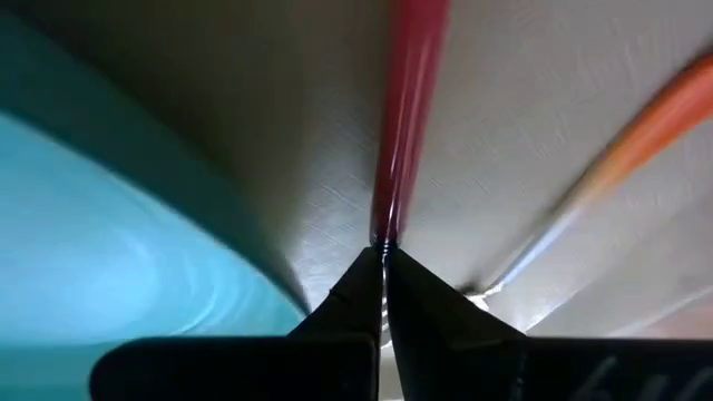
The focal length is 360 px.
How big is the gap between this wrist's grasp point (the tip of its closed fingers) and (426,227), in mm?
27

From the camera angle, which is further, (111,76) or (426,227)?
(426,227)

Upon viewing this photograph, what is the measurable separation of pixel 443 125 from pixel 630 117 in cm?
5.2

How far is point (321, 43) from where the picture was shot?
0.238 feet

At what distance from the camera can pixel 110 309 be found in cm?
13.5

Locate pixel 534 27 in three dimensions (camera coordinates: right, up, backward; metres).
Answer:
(0.037, 0.037, -0.076)

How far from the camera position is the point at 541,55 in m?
0.081

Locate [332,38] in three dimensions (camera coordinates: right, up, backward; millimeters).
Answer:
(-5, 33, -72)

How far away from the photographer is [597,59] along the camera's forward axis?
0.083 m

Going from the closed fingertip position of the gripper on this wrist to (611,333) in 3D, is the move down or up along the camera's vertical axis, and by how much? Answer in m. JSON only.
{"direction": "down", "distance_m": 0.072}

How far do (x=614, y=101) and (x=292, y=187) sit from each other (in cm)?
8.9

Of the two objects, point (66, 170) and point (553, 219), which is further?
point (553, 219)

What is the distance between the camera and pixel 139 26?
0.067 m

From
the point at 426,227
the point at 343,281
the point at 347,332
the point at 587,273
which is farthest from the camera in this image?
the point at 587,273

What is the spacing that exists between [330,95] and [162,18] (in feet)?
0.116

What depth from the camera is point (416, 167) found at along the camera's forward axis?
104 mm

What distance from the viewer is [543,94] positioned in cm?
9.0

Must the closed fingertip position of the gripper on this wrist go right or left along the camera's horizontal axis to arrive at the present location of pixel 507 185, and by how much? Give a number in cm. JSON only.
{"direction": "right", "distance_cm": 3.8}

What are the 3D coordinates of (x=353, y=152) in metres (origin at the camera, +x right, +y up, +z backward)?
(-0.001, 0.014, -0.096)

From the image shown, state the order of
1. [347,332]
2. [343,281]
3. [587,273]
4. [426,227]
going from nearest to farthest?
[347,332], [343,281], [426,227], [587,273]

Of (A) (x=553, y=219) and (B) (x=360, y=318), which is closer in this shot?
(B) (x=360, y=318)

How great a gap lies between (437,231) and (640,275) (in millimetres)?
128

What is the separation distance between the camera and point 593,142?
4.09 inches

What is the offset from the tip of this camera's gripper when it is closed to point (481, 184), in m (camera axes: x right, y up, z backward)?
(0.029, 0.025, -0.006)

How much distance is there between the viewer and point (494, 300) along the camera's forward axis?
184 mm

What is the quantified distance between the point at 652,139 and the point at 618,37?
0.131 feet

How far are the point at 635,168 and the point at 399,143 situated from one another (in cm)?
8.0
